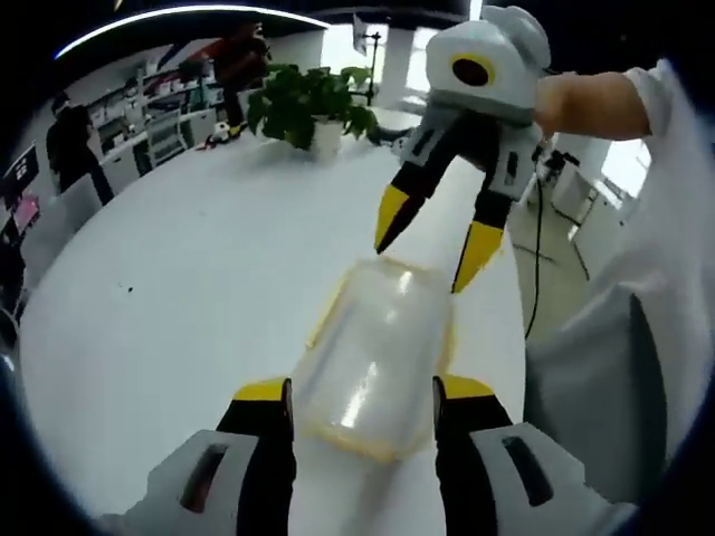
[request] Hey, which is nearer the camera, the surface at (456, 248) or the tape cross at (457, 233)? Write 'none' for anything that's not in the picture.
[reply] none
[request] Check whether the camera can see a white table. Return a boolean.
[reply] true
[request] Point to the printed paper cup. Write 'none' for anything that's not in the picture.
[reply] none
